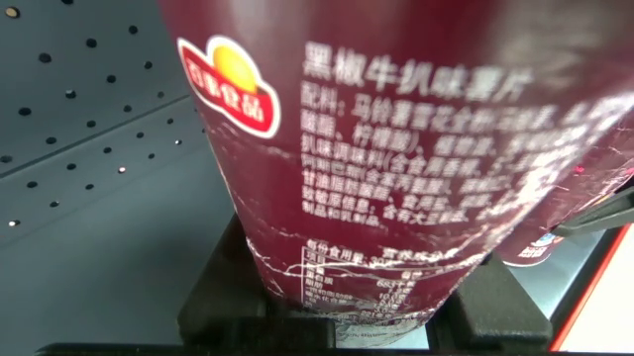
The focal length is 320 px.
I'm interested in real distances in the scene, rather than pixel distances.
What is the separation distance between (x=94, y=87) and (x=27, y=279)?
156 mm

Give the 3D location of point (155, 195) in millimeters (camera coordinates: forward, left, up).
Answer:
(275, 138, -11)

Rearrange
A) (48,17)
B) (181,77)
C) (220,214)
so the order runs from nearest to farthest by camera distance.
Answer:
(48,17), (181,77), (220,214)

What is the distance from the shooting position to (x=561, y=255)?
0.253 metres

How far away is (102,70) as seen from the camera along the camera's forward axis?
197 millimetres

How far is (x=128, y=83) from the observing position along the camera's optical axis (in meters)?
0.211

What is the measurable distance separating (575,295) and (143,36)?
34.4cm

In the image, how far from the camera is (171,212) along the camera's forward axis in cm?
29.4

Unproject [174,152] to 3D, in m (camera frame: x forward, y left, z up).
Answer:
(0.267, 0.117, 0.025)

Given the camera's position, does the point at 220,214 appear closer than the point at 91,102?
No

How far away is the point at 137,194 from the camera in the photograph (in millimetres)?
265

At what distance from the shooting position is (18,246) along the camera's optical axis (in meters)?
0.223

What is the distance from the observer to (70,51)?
180 millimetres

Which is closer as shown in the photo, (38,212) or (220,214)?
(38,212)

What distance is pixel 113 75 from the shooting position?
0.202m

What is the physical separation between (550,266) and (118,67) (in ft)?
1.102

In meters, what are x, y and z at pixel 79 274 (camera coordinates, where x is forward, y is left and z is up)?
(0.264, 0.195, -0.076)

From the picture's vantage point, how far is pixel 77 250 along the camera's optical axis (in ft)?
0.832

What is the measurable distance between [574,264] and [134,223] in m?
0.357

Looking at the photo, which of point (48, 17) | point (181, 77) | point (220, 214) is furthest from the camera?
point (220, 214)

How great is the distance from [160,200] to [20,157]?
10.2 cm

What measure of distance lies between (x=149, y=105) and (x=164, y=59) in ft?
0.115
